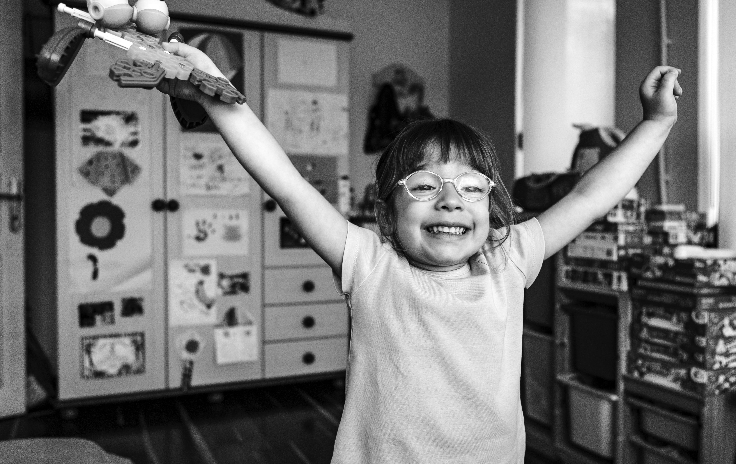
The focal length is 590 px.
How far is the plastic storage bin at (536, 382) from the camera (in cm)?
216.4
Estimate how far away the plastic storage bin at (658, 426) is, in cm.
166.4
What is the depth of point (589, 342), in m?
1.924
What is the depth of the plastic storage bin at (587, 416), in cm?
189.0
